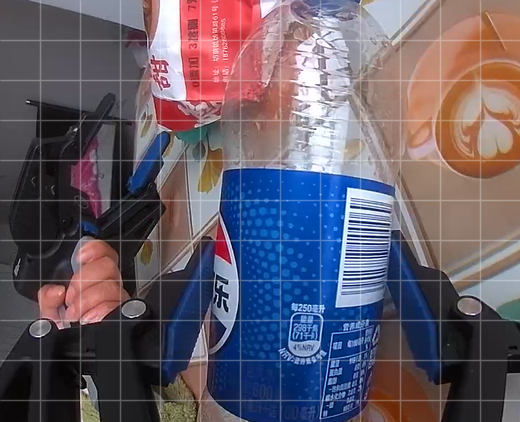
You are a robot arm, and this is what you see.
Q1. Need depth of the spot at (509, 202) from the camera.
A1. Around 8.5 cm.

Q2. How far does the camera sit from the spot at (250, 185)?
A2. The camera is 9.7 cm from the spot at (250, 185).

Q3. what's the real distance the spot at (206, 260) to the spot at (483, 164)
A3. About 9.6 cm.

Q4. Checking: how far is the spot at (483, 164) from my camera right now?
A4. 9.4 cm or so.

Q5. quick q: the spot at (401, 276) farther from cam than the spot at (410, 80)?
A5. no

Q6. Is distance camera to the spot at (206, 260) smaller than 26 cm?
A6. yes

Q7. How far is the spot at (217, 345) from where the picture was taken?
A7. It's about 10.1 cm away.

